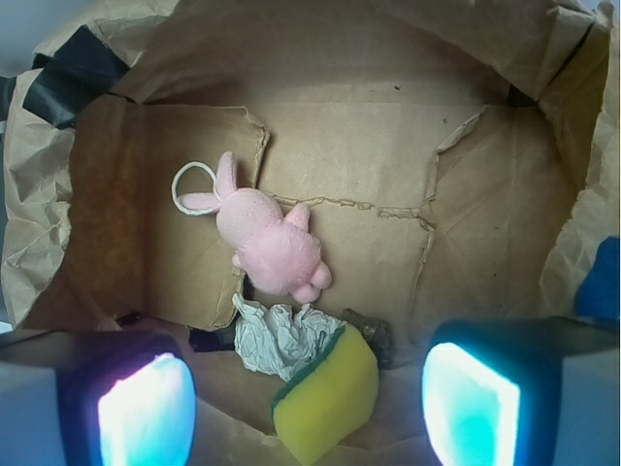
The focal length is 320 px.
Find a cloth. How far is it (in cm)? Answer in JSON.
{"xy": [277, 342], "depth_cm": 18.0}
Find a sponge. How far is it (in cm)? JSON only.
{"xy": [326, 402], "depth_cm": 14.6}
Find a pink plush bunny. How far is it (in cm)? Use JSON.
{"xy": [277, 251], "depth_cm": 17.1}
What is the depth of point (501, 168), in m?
0.18
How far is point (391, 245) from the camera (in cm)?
19.7
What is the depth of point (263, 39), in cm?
17.8
